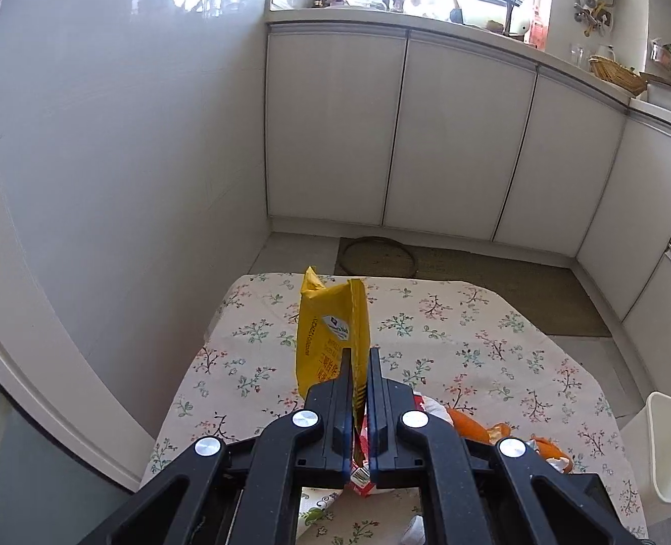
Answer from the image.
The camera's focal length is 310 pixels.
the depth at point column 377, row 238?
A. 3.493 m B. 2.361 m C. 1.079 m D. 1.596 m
C
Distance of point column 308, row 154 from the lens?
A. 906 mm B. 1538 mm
A
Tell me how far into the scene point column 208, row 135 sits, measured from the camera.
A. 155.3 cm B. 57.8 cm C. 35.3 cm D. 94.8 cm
B
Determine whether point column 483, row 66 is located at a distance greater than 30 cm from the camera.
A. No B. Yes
B
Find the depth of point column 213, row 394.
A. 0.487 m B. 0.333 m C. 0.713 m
B
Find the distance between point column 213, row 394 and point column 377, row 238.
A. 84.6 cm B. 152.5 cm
A
